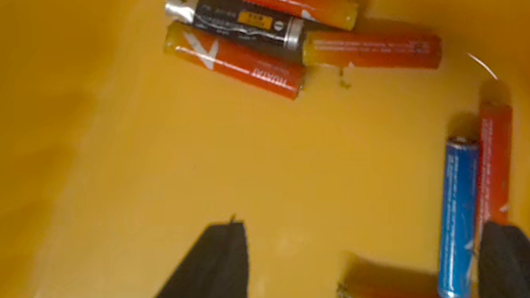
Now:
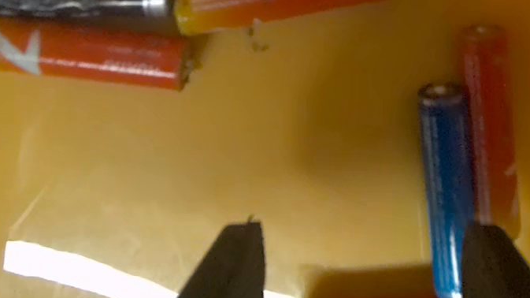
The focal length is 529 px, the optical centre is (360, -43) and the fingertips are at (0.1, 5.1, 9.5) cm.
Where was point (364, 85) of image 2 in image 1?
[411, 125]
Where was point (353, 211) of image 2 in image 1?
[388, 214]
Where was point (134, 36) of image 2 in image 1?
[271, 58]
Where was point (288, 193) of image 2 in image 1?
[346, 191]
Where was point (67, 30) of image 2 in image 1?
[233, 45]
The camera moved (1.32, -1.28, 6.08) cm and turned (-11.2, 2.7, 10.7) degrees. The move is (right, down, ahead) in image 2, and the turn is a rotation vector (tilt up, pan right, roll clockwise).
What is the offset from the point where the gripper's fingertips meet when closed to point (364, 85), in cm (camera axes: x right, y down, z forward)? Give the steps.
Same point in image 1: (411, 125)
Lens distortion: small, but non-square pixels can throw off triangulation
Depth by eye ~ 11.8 cm
Right of the camera ~ 0.1 cm
Down from the camera ~ 2.6 cm
From the fingertips = (right, down, depth) - fingertips = (0.1, 2.6, 11.8) - (0.1, 5.1, 9.5) = (0.0, -2.5, 2.3) cm
If I closed now, would that point be between the fingertips? no
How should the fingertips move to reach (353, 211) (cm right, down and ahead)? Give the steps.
Same point in image 1: (388, 214)
Lens distortion: small
Without the rotation = (388, 214) rotated by (11.2, -2.7, -10.7) degrees = (397, 89)
Shift in y = 89 - 211 = -122 px
Pixels from centre = 89 - (-43) = 132 px
Depth = (focal length * move down - pixels from centre * move ahead) / shift = (529 * (-1.28) - 132 * 6.08) / (-122) = (-677.12 - 802.56) / (-122) = -1479.68 / (-122) = 12.1 cm
Right of the camera ~ -0.2 cm
Down from the camera ~ 5.4 cm
From the fingertips = (right, down, depth) - fingertips = (-0.2, 5.4, 12.1) - (0.1, 5.1, 9.5) = (-0.3, 0.3, 2.6) cm
If I closed now, would that point be between the fingertips? no
